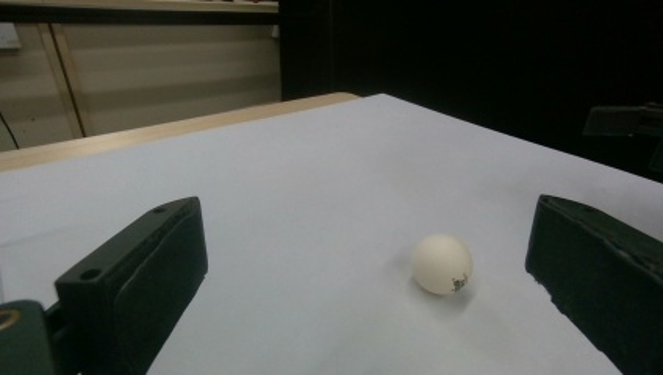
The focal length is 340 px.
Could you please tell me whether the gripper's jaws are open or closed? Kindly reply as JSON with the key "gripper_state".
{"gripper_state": "open"}
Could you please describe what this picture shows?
A small off-white ball with a dark printed mark rests on a white surface between two dark gripper jaws, with a pale wooden edge and a dark area behind.
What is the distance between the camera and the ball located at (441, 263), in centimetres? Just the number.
21.0
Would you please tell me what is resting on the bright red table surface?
The surface is actually white; a small ball.
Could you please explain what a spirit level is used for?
A spirit level is used to check whether a surface is perfectly horizontal or vertical.
